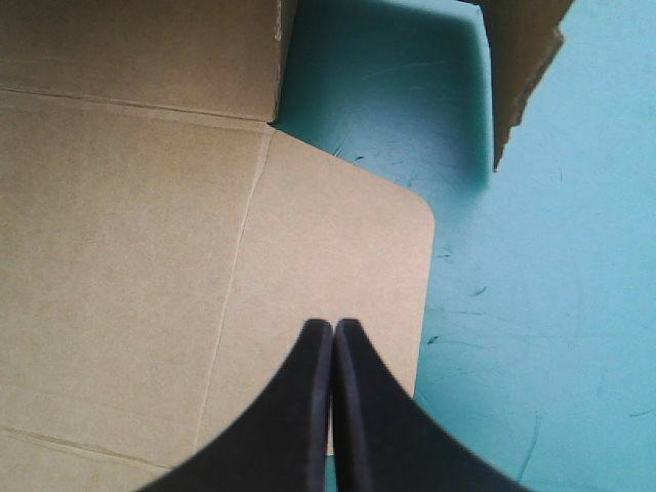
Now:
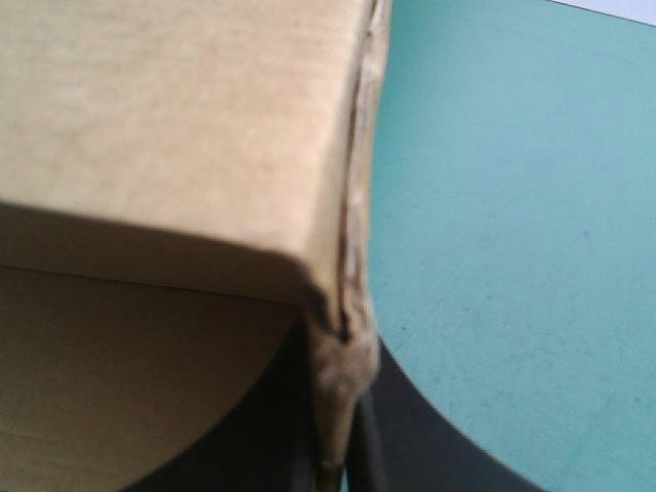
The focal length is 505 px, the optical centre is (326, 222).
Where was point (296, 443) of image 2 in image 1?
on the gripper
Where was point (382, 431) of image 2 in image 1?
on the gripper
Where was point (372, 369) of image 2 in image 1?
on the gripper
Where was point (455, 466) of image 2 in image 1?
on the gripper
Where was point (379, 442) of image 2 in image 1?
on the gripper
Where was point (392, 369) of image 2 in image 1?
on the gripper
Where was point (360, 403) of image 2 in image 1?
on the gripper
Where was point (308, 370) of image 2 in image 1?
on the gripper
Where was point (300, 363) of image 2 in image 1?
on the gripper
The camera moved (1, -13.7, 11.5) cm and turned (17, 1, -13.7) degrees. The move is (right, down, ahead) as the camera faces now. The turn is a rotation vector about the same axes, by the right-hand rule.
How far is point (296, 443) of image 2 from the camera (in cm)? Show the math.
Same point in image 1: it moves with the camera, so can't triangulate
Depth by eye ≈ 7.0 cm
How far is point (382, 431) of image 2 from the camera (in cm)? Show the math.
Same point in image 1: it moves with the camera, so can't triangulate
Depth by eye ≈ 7.4 cm
